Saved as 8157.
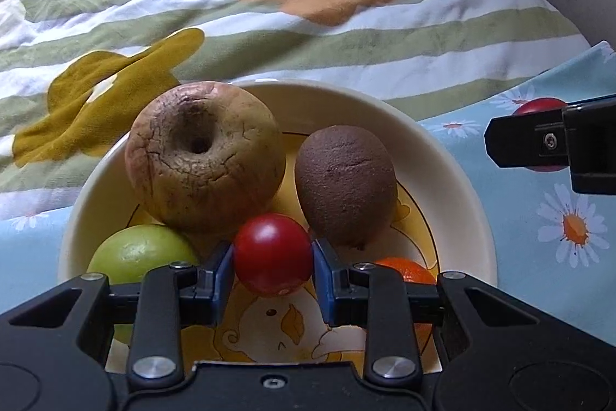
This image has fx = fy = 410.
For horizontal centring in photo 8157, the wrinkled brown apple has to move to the right.
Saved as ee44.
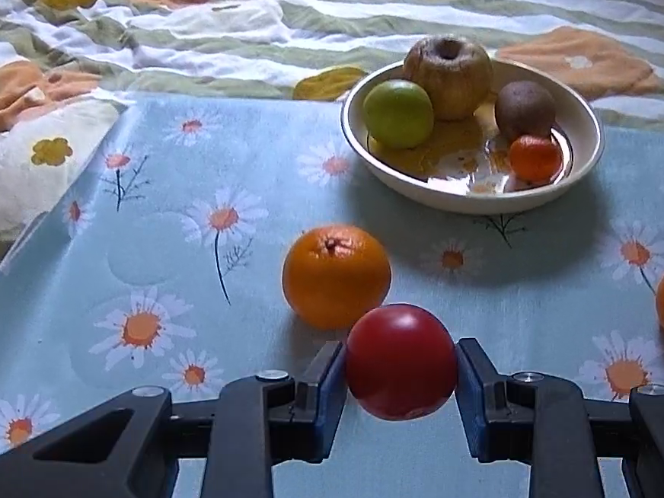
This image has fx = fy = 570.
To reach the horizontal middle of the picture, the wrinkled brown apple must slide left.
